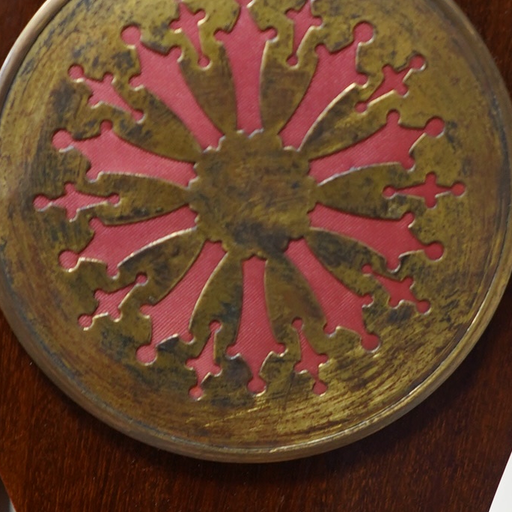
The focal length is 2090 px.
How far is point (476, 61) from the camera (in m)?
0.396
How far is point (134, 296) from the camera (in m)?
0.399
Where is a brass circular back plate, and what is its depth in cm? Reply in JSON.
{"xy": [250, 188], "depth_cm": 39.7}
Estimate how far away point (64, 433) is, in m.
0.406
